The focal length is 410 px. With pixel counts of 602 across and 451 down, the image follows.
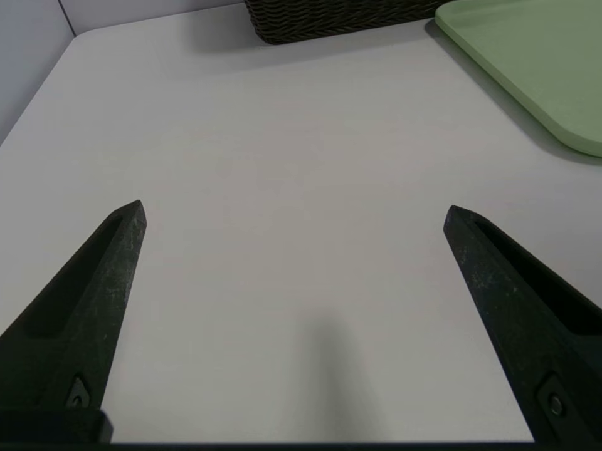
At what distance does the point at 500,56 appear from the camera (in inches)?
14.17

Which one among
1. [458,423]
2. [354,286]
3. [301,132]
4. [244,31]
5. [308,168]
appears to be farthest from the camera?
[244,31]

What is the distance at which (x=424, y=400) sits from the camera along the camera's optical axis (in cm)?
16.8

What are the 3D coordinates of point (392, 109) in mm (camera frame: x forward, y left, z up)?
(322, -71, 90)

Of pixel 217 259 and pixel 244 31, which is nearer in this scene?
pixel 217 259

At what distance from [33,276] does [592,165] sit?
344mm

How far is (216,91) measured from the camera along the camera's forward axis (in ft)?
1.220

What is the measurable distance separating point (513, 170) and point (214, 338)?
206mm

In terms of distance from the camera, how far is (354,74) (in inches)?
14.50

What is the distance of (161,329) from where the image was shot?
0.199m

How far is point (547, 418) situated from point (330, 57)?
0.374 metres

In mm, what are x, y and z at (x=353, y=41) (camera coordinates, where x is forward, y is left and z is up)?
(418, -53, 187)

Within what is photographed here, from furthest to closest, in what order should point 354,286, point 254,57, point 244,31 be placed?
point 244,31 → point 254,57 → point 354,286

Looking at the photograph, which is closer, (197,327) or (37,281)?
(197,327)

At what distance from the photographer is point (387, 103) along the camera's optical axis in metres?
0.329

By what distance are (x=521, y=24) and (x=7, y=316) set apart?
1.579ft

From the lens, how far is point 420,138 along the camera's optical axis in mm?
293

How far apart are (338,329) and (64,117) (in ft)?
1.109

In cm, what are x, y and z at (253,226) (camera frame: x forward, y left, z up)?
(24.5, 3.0, -0.1)

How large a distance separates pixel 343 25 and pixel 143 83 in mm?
215

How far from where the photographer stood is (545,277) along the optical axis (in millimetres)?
93

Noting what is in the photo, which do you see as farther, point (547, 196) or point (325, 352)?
point (547, 196)

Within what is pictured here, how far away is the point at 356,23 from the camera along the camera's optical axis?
0.428 m
